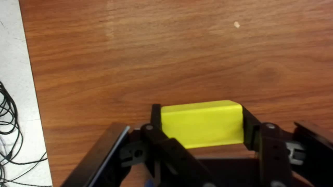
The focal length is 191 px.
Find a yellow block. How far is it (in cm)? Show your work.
Pixel: (208, 127)
Opposite edges: (200, 102), (205, 147)
Span in pixels = sqrt((205 - 200)^2 + (147 - 102)^2) = 45 px
Physical span ≈ 3.6 cm
Distance = focal length * physical span / span in pixels = 191 * 3.6 / 45 = 15.3 cm
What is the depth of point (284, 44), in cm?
17.4
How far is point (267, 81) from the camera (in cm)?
17.9
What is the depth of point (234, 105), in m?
0.148
